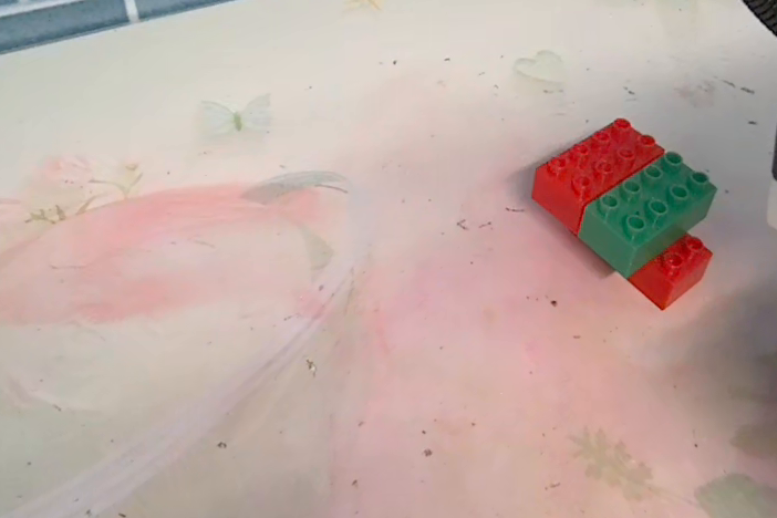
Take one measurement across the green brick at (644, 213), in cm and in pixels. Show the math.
Physical size ~ 6.2 cm
Opposite edges: (597, 252), (696, 172)
Size in pixels = sqrt((696 - 597)**2 + (252 - 172)**2) = 127 px
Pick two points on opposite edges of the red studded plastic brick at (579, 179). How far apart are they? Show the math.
Physical size ~ 6.0 cm
Opposite edges: (547, 210), (633, 129)
Size in pixels = sqrt((633 - 547)**2 + (210 - 129)**2) = 118 px
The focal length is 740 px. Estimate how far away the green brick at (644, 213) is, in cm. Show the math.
Depth = focal length * physical size / size in pixels = 740 * 6.2 / 127 = 36.1 cm
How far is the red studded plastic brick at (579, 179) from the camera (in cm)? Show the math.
Depth = focal length * physical size / size in pixels = 740 * 6.0 / 118 = 37.6 cm
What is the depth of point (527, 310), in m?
0.35
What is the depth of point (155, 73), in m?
0.44
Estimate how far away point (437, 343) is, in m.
0.33
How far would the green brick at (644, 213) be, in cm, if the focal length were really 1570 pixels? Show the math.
Depth = focal length * physical size / size in pixels = 1570 * 6.2 / 127 = 76.6 cm
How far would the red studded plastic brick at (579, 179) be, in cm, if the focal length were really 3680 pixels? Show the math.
Depth = focal length * physical size / size in pixels = 3680 * 6.0 / 118 = 187.1 cm
